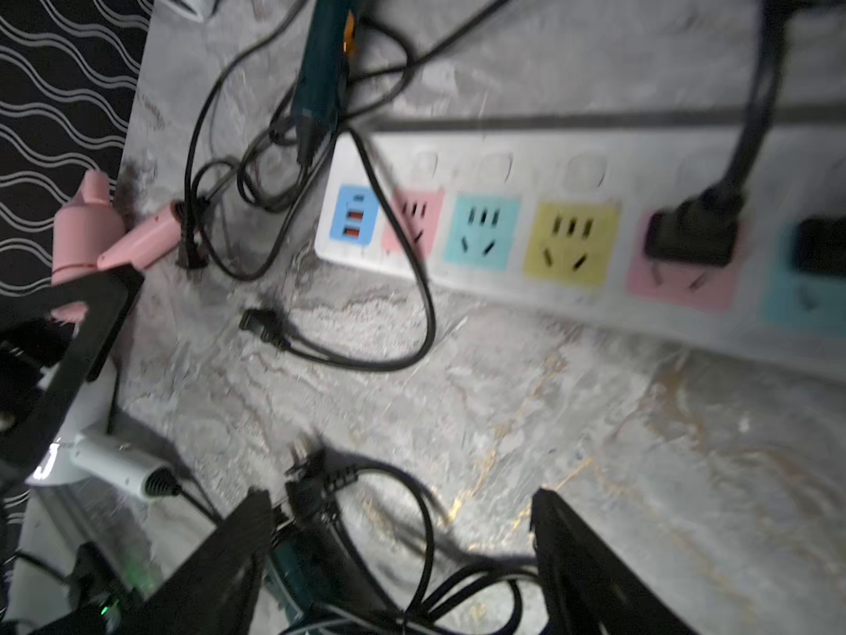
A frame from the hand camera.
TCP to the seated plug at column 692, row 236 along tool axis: 7 centimeters
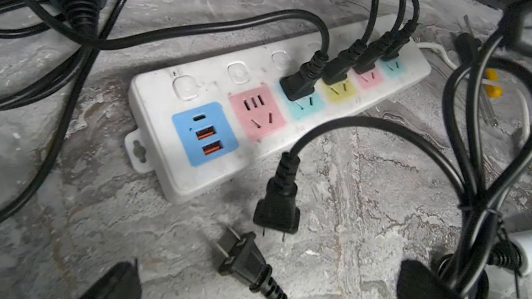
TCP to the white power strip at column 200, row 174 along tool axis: 8 centimeters
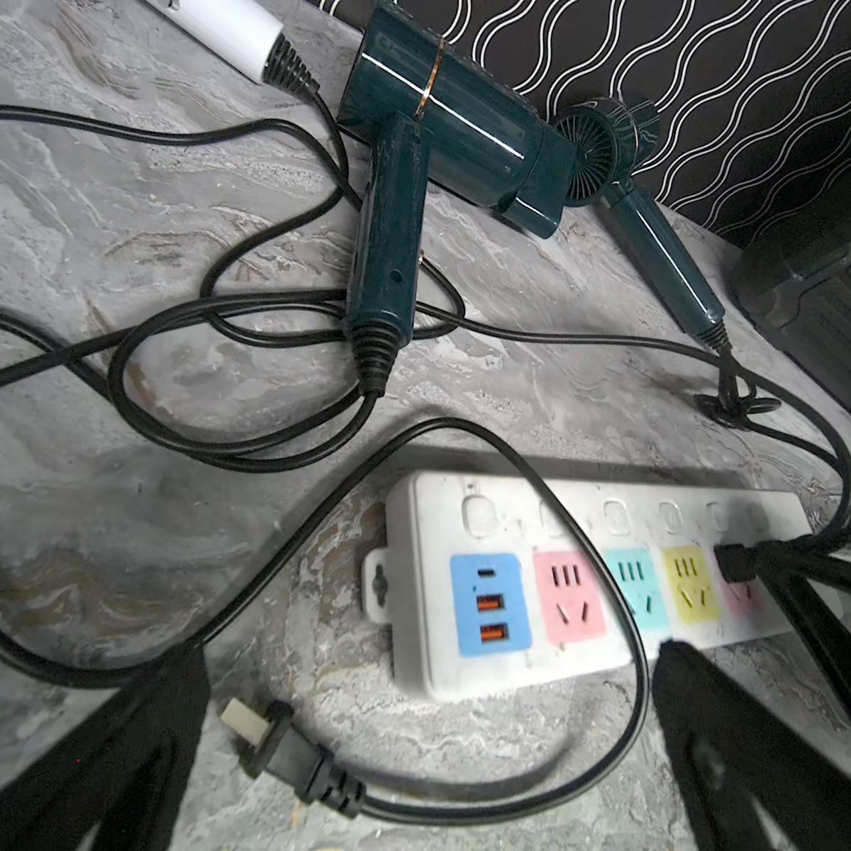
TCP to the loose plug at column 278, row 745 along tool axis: 2 centimeters
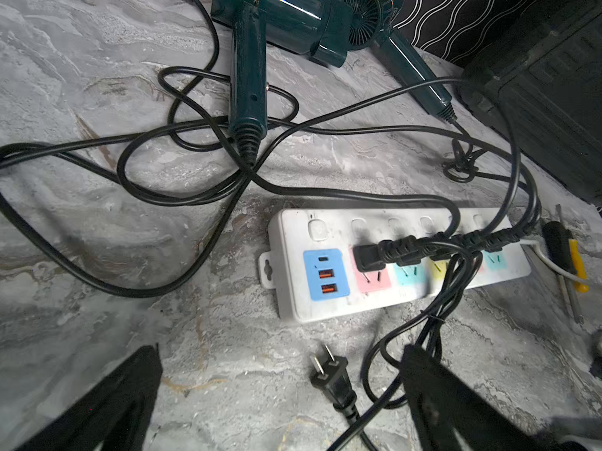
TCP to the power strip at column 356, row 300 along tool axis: 8 centimeters
